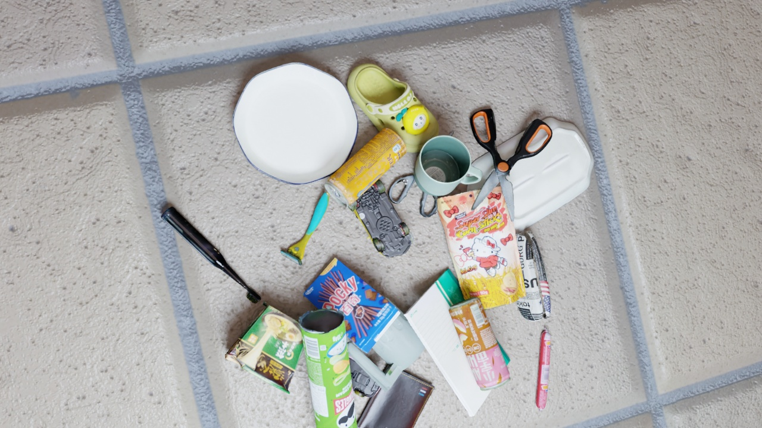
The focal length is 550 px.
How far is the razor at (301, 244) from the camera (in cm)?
93.7
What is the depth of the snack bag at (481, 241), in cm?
96.6
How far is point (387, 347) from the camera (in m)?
0.875
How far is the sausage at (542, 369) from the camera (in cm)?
101.1
